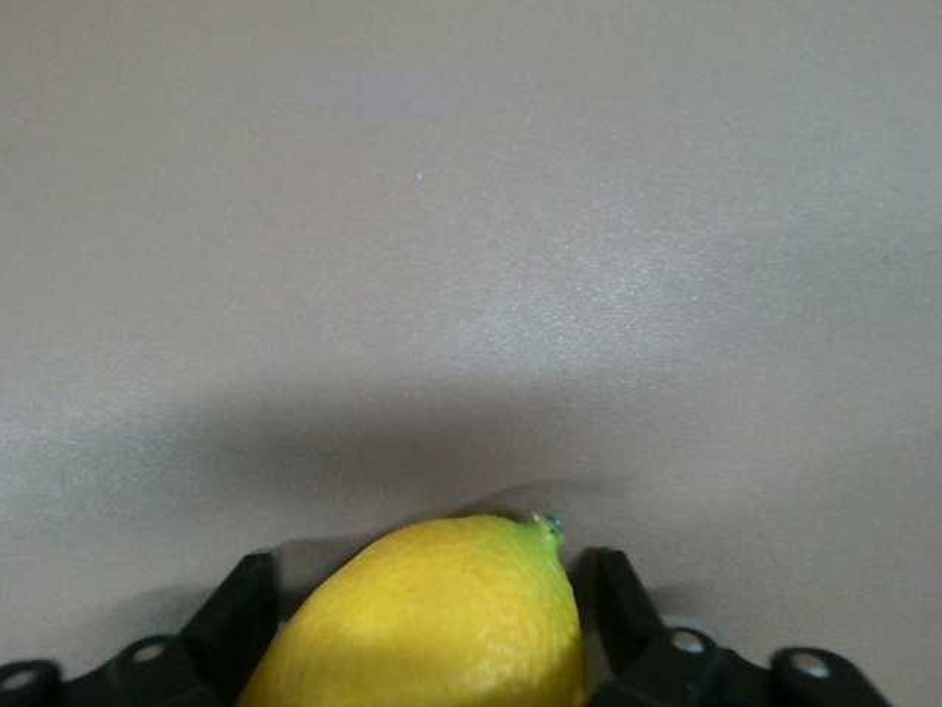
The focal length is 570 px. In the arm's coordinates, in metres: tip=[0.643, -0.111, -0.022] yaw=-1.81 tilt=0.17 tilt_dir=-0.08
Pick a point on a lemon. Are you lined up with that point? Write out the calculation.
Lemon: at (442, 619)
Where the gripper would land: (437, 563)
Error right in the image: about 0.006 m
Error up in the image: about 0.006 m, after correcting for the viewing angle (in raw pixels, the point is below the landing spot)
Image right, in the arm's axes = (cos(yaw), sin(yaw)) = (cos(-1.81), sin(-1.81)) = (-0.237, -0.972)
Image up, in the arm's axes = (-sin(yaw), cos(yaw)) = (0.972, -0.237)
Move = error right * image right + error up * image up = 0.006 * (-0.237, -0.972) + 0.006 * (0.972, -0.237) = (0.004, -0.007) m
Target = tip + move = (0.643, -0.111) + (0.004, -0.007) = (0.647, -0.118) m
Length of the move = sqrt(0.004^2 + (-0.007)^2) = 0.008 m
Lined up (within 0.02 m)? 0.008 < 0.02, so yes
